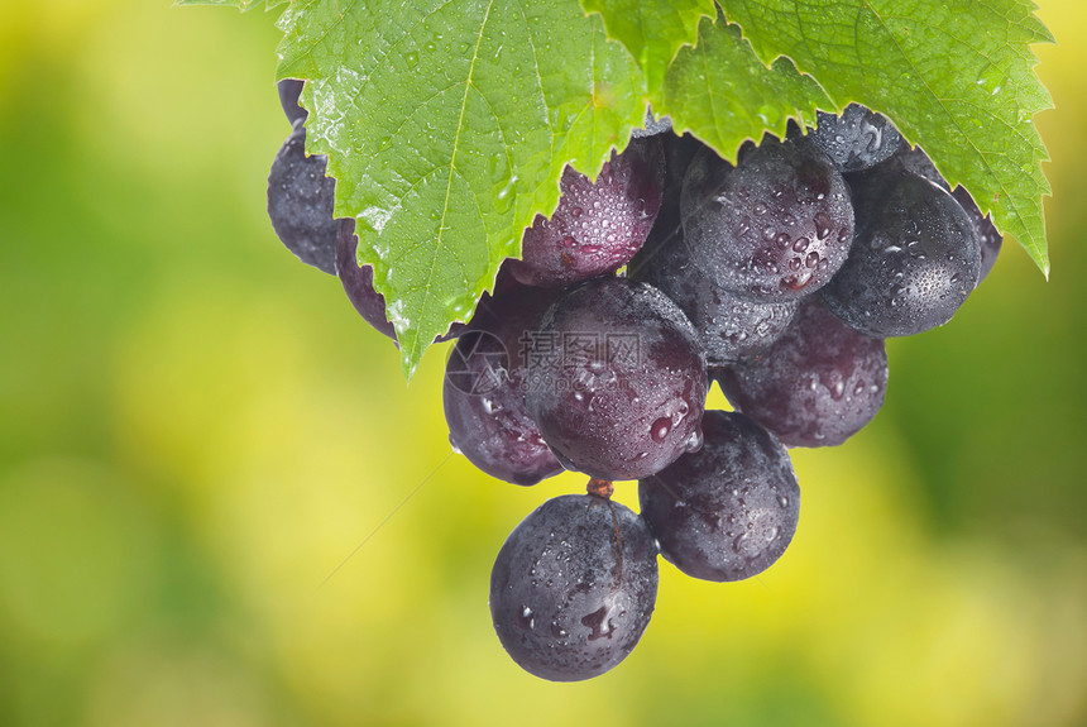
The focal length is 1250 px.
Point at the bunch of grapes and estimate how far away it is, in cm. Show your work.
Position in the image: (657, 349)
Edge pixels: (485, 470), (946, 182)
Apparent size = sqrt((946 - 485)^2 + (470 - 182)^2) = 544 px
Actual size: about 6.8 cm
Depth = focal length * actual size / apparent size = 1250 * 6.8 / 544 = 15.6 cm
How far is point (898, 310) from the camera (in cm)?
15.3
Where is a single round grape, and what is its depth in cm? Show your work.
Position in the image: (617, 379)
Edge pixels: (602, 278), (632, 478)
Apparent size = sqrt((632 - 602)^2 + (478 - 278)^2) = 202 px
Actual size: about 2.3 cm
Depth = focal length * actual size / apparent size = 1250 * 2.3 / 202 = 14.2 cm
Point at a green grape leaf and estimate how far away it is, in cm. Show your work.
Position in the image: (733, 91)
Edge pixels: (664, 80), (831, 106)
Apparent size = sqrt((831 - 664)^2 + (106 - 80)^2) = 169 px
Actual size: about 1.8 cm
Depth = focal length * actual size / apparent size = 1250 * 1.8 / 169 = 13.3 cm
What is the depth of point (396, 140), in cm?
14.0
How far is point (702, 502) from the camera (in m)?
0.162
